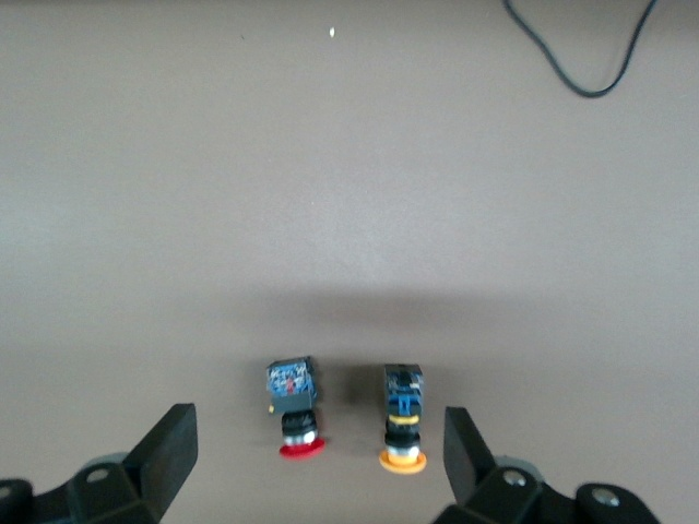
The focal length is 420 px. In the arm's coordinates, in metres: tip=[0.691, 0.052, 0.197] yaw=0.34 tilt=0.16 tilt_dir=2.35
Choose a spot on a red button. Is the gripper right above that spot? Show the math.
Red button: at (295, 406)
Spot straight below the gripper: (353, 338)
Gap right in the image ≈ -0.047 m
Gap up in the image ≈ -0.051 m
Image right, in the arm's axes = (cos(yaw), sin(yaw)) = (cos(0.34), sin(0.34)) = (0.943, 0.333)
Image up, in the arm's axes = (-sin(yaw), cos(yaw)) = (-0.333, 0.943)
Move = gap right * image right + gap up * image up = -0.047 * (0.943, 0.333) + (-0.051) * (-0.333, 0.943) = (-0.027, -0.064) m
New position = tip + move = (0.691, 0.052) + (-0.027, -0.064) = (0.664, -0.012) m
Distance to move = sqrt((-0.027)^2 + (-0.064)^2) = 0.069 m
Lined up (within 0.02 m)? 0.069 >= 0.02, so no
